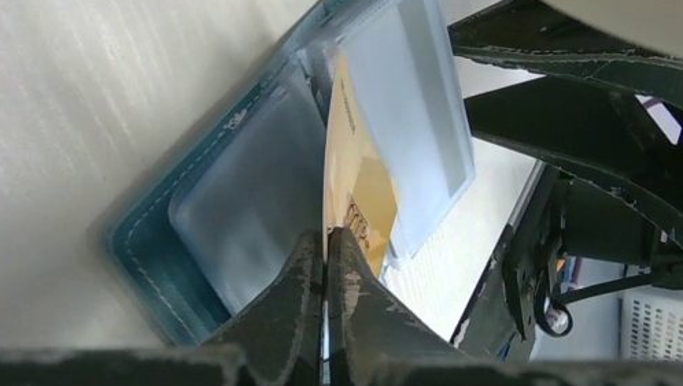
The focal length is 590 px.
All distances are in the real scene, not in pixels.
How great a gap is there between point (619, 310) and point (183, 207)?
0.801 meters

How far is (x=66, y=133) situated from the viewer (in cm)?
11.8

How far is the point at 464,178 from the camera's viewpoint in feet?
0.794

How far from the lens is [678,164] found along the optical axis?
0.760ft

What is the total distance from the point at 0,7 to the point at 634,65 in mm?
179

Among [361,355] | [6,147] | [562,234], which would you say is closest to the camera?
[361,355]

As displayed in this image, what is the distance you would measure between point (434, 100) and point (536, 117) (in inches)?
2.62

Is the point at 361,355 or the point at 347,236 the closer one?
the point at 361,355

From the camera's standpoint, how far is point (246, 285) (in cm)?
15.3

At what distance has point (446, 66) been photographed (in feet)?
0.708

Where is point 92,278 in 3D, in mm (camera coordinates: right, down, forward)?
(-53, 18, 127)

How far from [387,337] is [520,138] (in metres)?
0.189

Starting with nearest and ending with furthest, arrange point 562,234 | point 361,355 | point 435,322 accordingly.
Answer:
point 361,355 → point 435,322 → point 562,234

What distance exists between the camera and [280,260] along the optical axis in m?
0.165

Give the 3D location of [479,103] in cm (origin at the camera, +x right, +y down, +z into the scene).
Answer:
(6.2, -4.1, 26.6)

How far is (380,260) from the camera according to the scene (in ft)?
0.608

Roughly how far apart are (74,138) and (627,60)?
0.547 feet

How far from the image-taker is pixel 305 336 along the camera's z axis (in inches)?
3.30

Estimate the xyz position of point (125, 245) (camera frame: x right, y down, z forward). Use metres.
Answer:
(-0.047, 0.011, 0.129)

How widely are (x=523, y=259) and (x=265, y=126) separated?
255mm

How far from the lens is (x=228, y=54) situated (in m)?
0.153

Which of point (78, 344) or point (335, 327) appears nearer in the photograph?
point (335, 327)

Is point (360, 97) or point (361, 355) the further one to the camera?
point (360, 97)
